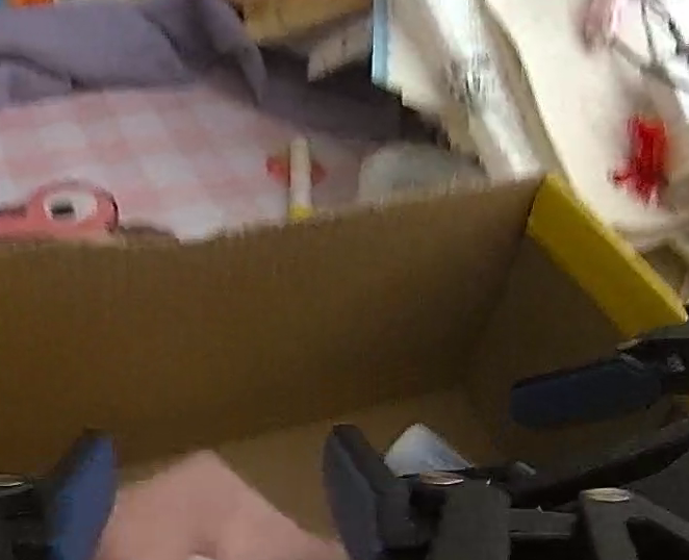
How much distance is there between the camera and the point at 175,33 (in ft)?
1.666

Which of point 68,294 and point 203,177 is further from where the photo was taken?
point 203,177

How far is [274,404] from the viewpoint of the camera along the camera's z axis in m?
0.294

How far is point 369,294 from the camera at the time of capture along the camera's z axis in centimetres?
27.4

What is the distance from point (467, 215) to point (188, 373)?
111 millimetres

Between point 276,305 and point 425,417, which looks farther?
point 425,417

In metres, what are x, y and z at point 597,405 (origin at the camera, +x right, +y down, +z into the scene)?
(0.074, 0.036, 0.215)

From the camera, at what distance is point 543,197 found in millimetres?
282

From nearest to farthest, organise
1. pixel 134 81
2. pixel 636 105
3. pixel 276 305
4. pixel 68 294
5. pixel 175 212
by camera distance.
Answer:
pixel 68 294 < pixel 276 305 < pixel 175 212 < pixel 636 105 < pixel 134 81

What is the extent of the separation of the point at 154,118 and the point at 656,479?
406mm

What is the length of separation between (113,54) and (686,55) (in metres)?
0.377

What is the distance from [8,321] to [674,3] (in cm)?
48.3

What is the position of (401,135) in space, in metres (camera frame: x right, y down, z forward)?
(0.039, -0.096, 0.516)

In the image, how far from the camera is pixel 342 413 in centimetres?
32.0

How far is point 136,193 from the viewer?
0.413 m

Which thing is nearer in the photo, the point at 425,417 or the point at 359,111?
the point at 425,417

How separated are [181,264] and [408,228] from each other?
79mm

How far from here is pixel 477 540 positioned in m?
0.087

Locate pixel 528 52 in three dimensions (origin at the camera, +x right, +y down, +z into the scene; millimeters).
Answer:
(109, -129, 429)

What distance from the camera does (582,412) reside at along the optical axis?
0.220m

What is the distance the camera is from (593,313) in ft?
0.880

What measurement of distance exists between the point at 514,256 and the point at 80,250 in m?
0.167

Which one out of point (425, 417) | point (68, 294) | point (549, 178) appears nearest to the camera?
point (68, 294)
